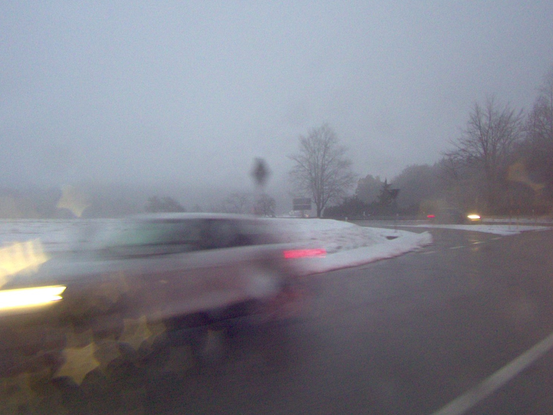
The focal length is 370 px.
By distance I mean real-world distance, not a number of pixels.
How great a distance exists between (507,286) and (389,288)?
2489mm

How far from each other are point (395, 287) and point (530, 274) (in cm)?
402

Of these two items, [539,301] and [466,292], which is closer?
[539,301]

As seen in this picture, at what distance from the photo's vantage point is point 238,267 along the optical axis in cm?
449

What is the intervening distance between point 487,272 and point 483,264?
171 cm

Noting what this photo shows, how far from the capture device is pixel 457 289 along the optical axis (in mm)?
7469

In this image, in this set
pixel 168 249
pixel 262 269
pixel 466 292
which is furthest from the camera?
pixel 466 292

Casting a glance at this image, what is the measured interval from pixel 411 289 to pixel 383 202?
231 ft

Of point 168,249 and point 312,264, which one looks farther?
point 312,264

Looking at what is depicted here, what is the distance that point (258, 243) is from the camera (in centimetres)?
475

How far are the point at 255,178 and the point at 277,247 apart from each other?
4.29m

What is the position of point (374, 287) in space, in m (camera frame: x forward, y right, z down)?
(7.60, 1.98, 1.56)

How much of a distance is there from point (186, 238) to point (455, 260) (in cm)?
989

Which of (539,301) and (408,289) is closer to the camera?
(539,301)

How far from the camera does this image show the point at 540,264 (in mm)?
10728

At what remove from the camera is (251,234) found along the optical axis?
15.7 ft

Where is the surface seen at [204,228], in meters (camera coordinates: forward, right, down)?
(4.40, -0.87, 0.25)

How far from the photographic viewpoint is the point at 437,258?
12039 millimetres

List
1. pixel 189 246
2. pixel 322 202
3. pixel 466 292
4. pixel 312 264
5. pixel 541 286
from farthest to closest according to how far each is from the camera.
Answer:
pixel 322 202 → pixel 541 286 → pixel 466 292 → pixel 312 264 → pixel 189 246

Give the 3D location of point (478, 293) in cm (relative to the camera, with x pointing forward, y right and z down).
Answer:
(710, 378, 154)

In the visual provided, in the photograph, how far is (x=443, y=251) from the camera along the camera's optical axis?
13.6 m

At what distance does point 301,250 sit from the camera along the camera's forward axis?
5238mm

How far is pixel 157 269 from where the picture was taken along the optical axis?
3838 mm
